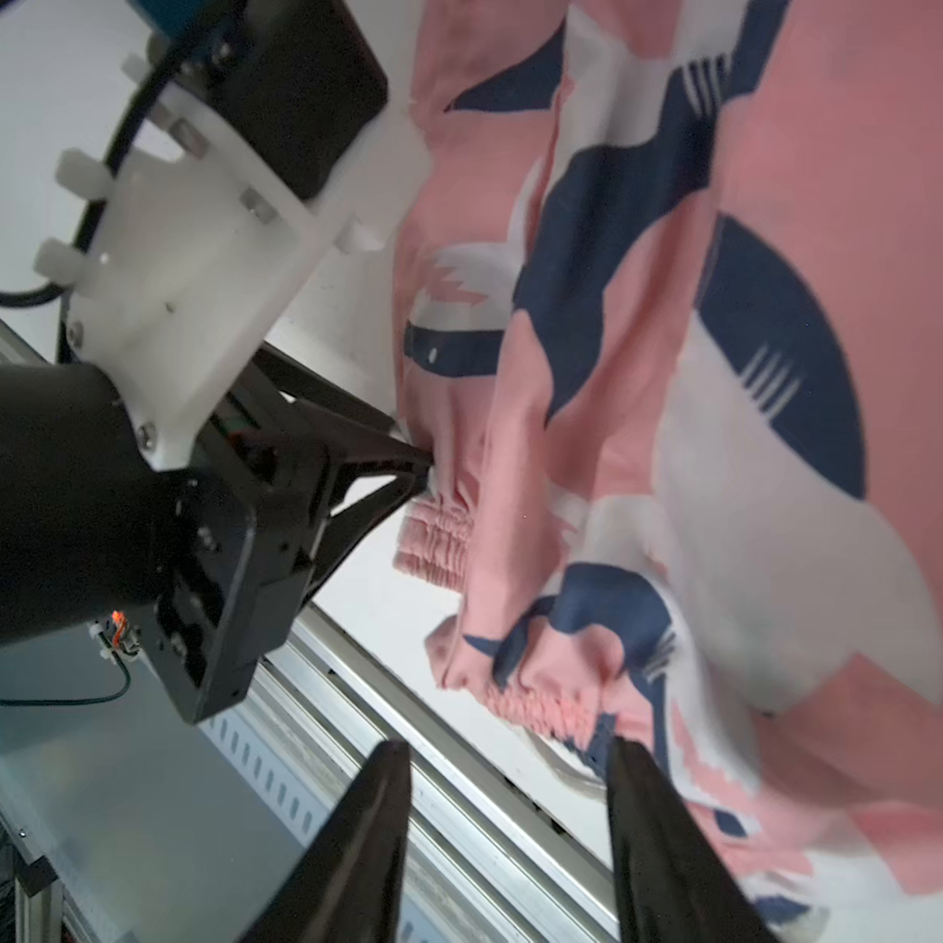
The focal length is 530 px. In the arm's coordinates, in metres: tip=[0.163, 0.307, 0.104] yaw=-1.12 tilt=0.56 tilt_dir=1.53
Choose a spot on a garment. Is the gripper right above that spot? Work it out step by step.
Garment: pixel (821, 266)
Where the gripper would land: (636, 577)
Error right in the image ~ 0.042 m
Error up in the image ~ 0.083 m
Image right, in the arm's axes = (cos(yaw), sin(yaw)) = (cos(-1.12), sin(-1.12)) = (0.436, -0.900)
Image up, in the arm's axes = (-sin(yaw), cos(yaw)) = (0.900, 0.436)
Move = error right * image right + error up * image up = 0.042 * (0.436, -0.900) + 0.083 * (0.900, 0.436) = (0.093, -0.002) m
Target = tip + move = (0.163, 0.307) + (0.093, -0.002) = (0.256, 0.305) m
Length of the move = sqrt(0.093**2 + (-0.002)**2) = 0.093 m
Lined up (within 0.02 m)? 0.093 >= 0.02, so no
